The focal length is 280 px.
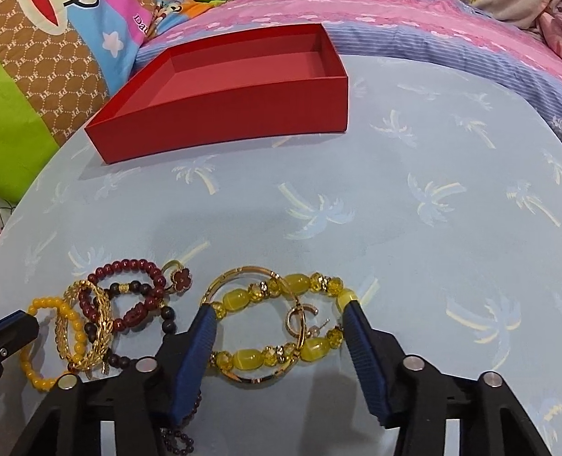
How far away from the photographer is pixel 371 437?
0.310 ft

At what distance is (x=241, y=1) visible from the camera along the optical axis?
70.3 centimetres

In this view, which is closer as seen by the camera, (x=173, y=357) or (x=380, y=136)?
(x=173, y=357)

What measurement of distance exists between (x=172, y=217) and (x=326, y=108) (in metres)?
0.14

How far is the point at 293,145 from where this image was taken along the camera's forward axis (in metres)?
0.22

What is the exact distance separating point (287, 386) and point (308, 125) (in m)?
0.19

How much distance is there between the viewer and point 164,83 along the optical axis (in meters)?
0.36

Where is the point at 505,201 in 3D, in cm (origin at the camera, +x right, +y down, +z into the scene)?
(16.5, -2.2, 16.0)

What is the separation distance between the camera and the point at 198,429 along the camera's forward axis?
105mm

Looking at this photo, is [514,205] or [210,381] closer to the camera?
[210,381]

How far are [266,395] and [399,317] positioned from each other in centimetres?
7.4

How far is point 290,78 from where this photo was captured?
0.31 m

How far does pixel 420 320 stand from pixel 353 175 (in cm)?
10.7

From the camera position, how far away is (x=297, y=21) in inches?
16.08

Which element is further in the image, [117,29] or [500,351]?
[117,29]

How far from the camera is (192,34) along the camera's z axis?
438 millimetres

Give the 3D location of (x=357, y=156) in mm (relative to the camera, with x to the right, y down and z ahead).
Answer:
(57, -53, 201)
